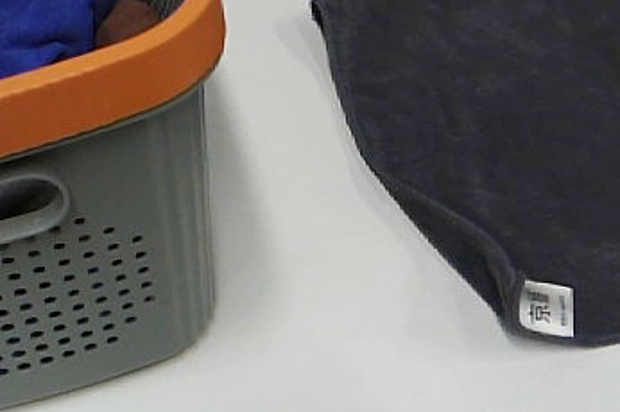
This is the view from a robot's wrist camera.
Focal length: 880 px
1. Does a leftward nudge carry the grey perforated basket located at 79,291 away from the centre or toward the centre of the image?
Away from the centre
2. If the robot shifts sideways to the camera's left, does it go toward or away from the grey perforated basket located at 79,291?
Toward
